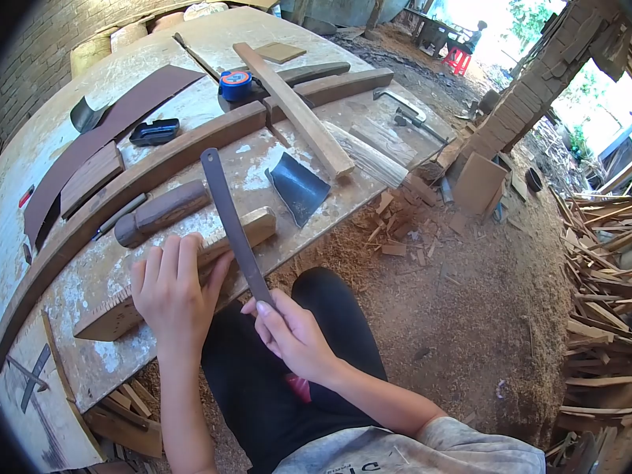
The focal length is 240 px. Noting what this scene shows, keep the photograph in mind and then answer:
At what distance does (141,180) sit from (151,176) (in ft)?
0.060

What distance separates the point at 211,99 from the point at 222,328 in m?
0.485

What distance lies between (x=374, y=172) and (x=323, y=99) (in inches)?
7.89

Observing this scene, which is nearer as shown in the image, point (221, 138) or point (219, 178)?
point (219, 178)

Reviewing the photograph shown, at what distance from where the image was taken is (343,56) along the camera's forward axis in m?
0.612

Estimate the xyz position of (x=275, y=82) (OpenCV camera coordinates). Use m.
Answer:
(-0.082, -0.293, 0.391)

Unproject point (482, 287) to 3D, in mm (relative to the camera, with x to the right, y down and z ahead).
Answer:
(989, 304, 1185)

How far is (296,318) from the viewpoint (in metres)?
0.275

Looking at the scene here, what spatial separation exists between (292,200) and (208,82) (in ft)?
1.336

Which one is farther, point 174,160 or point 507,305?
point 507,305

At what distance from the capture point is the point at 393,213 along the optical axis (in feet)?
4.165

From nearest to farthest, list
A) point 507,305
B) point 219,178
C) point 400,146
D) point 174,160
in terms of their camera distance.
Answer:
point 219,178 → point 174,160 → point 400,146 → point 507,305

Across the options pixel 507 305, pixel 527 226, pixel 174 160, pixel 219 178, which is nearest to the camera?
pixel 219 178

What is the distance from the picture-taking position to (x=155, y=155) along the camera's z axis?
30.5cm

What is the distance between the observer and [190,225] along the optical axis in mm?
323

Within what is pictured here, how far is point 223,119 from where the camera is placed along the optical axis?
354mm

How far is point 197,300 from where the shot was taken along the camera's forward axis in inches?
8.52

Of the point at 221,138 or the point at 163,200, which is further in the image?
the point at 221,138

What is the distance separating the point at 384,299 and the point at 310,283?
0.707m

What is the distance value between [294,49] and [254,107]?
15.12 inches

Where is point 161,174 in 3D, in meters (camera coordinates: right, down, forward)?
(-0.254, -0.100, 0.329)

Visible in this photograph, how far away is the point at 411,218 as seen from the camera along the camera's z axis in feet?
4.119

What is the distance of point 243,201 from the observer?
353mm
